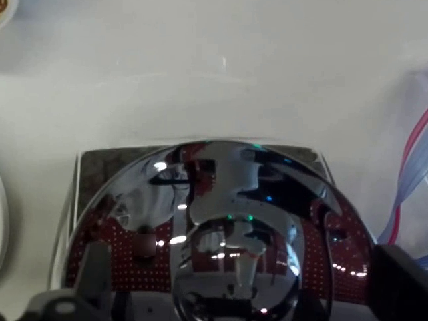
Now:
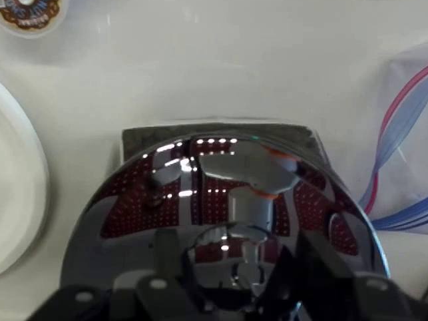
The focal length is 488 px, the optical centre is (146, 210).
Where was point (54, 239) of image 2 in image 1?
[18, 277]
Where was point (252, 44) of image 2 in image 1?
[248, 51]
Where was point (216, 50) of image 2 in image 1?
[205, 58]
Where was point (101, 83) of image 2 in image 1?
[69, 96]
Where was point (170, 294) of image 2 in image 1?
on the gripper
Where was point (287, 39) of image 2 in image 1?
[290, 46]
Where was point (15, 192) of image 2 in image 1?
out of view
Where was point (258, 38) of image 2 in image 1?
[255, 44]
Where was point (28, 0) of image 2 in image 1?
out of view
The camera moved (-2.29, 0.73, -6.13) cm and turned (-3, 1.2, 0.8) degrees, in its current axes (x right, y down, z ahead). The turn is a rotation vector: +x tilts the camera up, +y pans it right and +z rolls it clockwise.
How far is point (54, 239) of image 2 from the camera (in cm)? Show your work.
Same point in image 1: (18, 277)
Lens distortion: small
Without the rotation = (18, 277) rotated by (3, -1.2, -0.8) degrees = (9, 253)
Shift in x = 9 - 54 = -45 px
Pixels from centre = 9 - 146 = -137 px
Depth = (focal length * move right - pixels from centre * move ahead) / shift = (488 * (-2.29) - (-137) * (-6.13)) / (-45) = (-1117.52 - 839.81) / (-45) = -1957.33 / (-45) = 43.5 cm
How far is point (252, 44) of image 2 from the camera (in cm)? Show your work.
Same point in image 1: (248, 51)
Lens distortion: small
Without the rotation = (248, 51) rotated by (3, -1.2, -0.8) degrees = (237, 22)
Shift in y = 22 - 44 = -22 px
Pixels from centre = 22 - 210 = -188 px
Depth = (focal length * move down - pixels from centre * move ahead) / shift = (488 * 0.73 - (-188) * (-6.13)) / (-22) = (356.24 - 1152.44) / (-22) = -796.2 / (-22) = 36.2 cm
